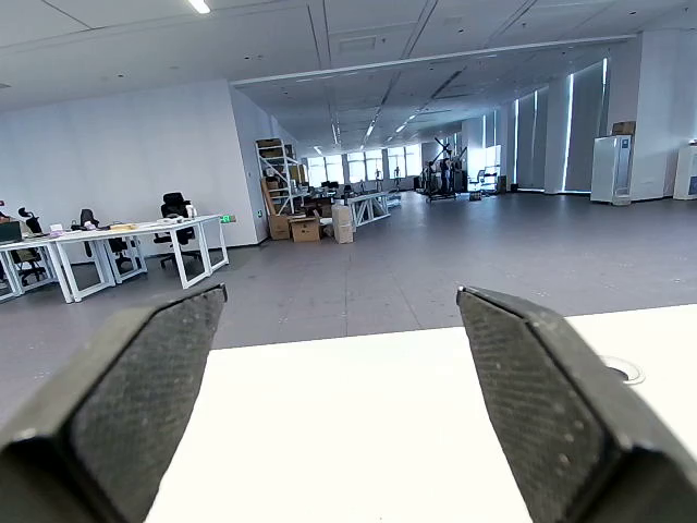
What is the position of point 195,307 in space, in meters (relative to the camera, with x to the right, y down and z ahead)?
(-0.040, 0.008, 0.087)

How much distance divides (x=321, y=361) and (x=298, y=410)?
0.096m

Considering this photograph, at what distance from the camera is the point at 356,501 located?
250 mm

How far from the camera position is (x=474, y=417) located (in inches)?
12.53

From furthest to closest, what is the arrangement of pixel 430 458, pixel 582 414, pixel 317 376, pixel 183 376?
1. pixel 317 376
2. pixel 430 458
3. pixel 183 376
4. pixel 582 414

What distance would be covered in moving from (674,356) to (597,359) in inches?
17.91

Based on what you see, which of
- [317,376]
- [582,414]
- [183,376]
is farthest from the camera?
[317,376]

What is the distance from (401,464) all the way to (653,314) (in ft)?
1.457

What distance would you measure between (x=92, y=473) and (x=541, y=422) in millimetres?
85

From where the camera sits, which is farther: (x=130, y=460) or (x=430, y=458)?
(x=430, y=458)

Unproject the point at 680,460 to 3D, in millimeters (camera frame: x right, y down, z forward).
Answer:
(43, 24, 42)

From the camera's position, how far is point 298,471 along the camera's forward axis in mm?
282

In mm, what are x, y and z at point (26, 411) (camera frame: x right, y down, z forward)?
(-53, 22, 53)

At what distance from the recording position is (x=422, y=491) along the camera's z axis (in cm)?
25.2

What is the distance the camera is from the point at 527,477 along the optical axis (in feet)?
0.221

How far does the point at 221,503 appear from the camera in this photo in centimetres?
26.0

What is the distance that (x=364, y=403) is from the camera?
355 mm

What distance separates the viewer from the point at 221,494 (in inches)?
10.57

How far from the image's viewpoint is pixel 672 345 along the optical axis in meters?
0.391

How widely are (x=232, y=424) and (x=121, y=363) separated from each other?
0.323 meters

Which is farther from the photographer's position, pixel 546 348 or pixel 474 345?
pixel 474 345

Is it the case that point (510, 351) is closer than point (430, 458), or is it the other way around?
point (510, 351)

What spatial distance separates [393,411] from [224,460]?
0.166 meters
